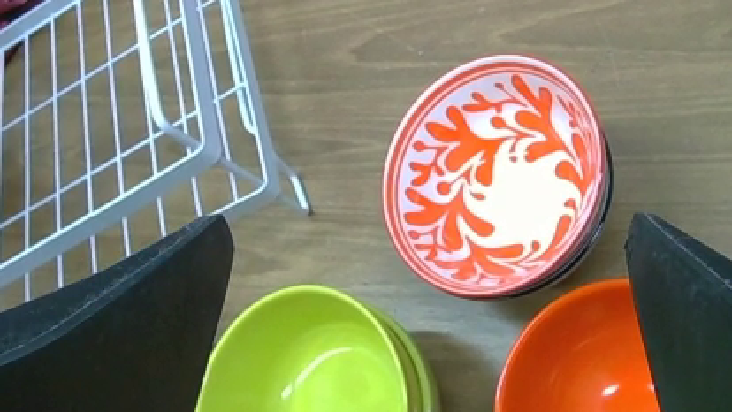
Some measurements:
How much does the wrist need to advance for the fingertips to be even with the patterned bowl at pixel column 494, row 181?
The patterned bowl at pixel column 494, row 181 lies ahead of the gripper tips, along the gripper axis, by 13.8 centimetres.
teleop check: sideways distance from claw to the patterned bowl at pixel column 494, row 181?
The arm's lateral step to align the jaws with the patterned bowl at pixel column 494, row 181 is 2.8 centimetres right.
